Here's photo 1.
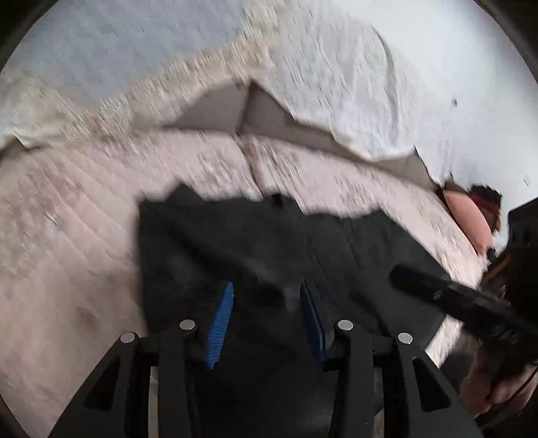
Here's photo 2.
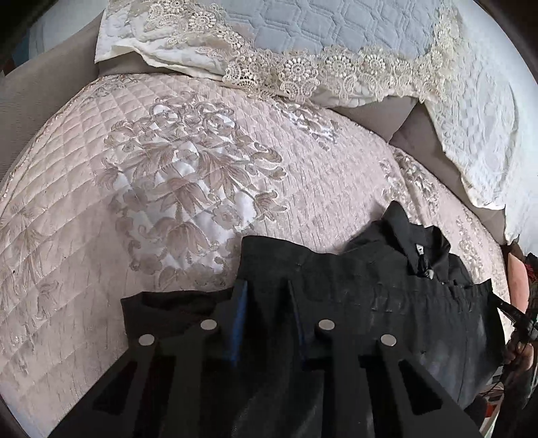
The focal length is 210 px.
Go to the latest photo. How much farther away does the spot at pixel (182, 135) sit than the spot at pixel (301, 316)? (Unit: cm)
Approximately 10.9 cm

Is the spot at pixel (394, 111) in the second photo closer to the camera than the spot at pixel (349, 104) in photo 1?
Yes

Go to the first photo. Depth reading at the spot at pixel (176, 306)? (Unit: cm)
Approximately 14.7 cm

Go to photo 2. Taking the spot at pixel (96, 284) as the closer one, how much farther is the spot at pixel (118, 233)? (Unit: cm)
Approximately 2.2 cm

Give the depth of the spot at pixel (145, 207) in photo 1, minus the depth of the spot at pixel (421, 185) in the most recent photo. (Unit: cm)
-15.7 cm

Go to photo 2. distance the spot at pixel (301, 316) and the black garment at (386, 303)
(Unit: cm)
Approximately 12.1 cm

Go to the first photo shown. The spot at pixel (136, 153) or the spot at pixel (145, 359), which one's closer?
The spot at pixel (145, 359)

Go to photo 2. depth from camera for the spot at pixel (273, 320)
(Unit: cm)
Approximately 11.3 cm

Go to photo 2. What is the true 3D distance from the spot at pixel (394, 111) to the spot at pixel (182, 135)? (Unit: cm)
Approximately 42.3 cm

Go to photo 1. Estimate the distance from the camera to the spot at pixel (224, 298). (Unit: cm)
Approximately 10.0 cm

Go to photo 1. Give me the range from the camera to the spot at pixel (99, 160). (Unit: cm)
Approximately 25.1 cm

